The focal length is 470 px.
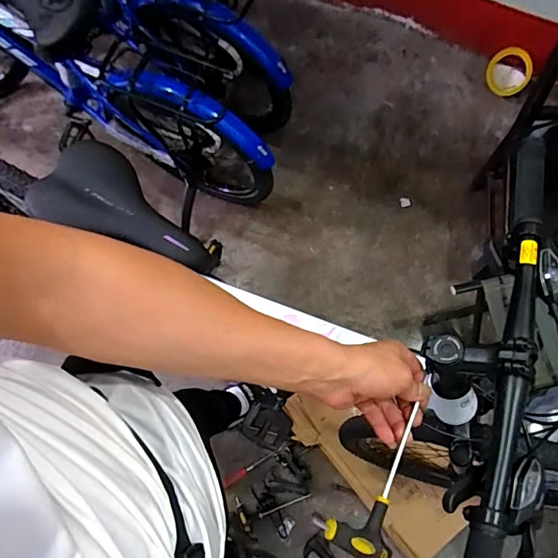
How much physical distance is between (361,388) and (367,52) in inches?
62.49

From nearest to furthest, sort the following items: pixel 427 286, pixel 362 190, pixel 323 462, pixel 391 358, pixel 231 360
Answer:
pixel 231 360
pixel 391 358
pixel 323 462
pixel 427 286
pixel 362 190

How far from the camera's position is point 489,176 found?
54.42 inches

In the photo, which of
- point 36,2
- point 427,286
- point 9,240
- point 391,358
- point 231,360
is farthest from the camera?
point 427,286

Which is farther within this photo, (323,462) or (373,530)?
(323,462)

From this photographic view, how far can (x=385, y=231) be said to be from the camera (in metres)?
1.505

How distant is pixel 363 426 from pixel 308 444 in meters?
0.374

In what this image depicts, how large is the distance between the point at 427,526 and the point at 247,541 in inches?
20.01

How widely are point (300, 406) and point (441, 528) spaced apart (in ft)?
1.717

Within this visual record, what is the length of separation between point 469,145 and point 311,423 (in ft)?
3.437

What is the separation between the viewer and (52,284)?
315 millimetres

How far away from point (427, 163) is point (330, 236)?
41.4 centimetres

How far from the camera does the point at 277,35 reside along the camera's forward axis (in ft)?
5.785

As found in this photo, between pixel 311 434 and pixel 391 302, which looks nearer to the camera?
pixel 311 434

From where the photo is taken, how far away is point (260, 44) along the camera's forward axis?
126.6 centimetres

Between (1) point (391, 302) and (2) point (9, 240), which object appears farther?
(1) point (391, 302)

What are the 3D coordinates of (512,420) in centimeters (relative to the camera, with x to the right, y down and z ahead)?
(22.9, 13.8, 41.6)

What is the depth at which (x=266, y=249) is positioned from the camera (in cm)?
151.9

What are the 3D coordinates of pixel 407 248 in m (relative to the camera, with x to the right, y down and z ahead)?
(0.412, -0.088, 1.466)

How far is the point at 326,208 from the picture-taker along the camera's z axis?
1.546m

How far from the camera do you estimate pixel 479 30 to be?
5.167 feet

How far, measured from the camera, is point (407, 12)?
1.683m

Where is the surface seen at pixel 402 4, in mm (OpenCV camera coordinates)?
(422, -887, 1669)
